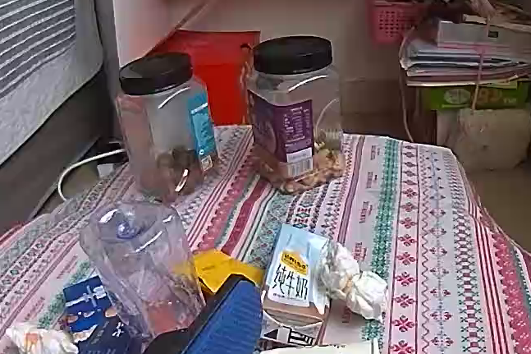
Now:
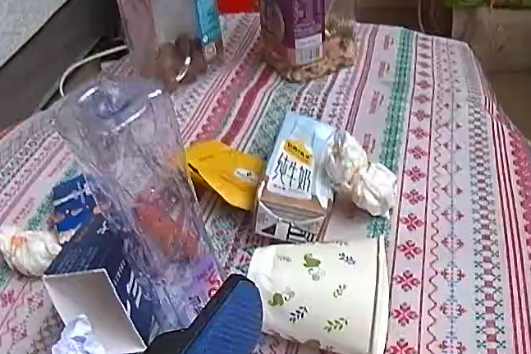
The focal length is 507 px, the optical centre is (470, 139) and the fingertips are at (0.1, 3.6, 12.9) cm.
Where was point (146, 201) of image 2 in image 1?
[157, 306]
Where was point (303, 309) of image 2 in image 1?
out of view
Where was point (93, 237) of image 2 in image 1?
[109, 340]
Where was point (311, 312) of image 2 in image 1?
out of view
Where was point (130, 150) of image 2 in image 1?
[147, 268]
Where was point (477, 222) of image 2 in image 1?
[464, 321]
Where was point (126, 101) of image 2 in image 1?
[143, 225]
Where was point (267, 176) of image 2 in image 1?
[267, 285]
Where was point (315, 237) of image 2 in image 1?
[314, 341]
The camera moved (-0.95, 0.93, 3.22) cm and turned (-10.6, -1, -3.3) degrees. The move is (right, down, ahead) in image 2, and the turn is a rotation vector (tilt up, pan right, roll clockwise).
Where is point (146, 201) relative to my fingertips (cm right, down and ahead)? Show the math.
In image 1: (157, 306)
Lens distortion: too large to triangulate
Depth: about 18.6 cm
Right of the camera: about -14.1 cm
Down from the camera: about 2.7 cm
From the fingertips = (right, down, depth) - fingertips = (-14.1, 2.7, 18.6) - (0.1, 3.6, 12.9) = (-14.2, -0.9, 5.7) cm
Between the fingers? no
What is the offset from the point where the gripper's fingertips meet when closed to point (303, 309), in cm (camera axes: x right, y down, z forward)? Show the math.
In image 1: out of view, so can't triangulate
Depth: about 25.7 cm
Right of the camera: about -9.2 cm
Down from the camera: about 9.3 cm
From the fingertips = (right, down, depth) - fingertips = (-9.2, 9.3, 25.7) - (0.1, 3.6, 12.9) = (-9.3, 5.7, 12.8) cm
Between the fingers? no
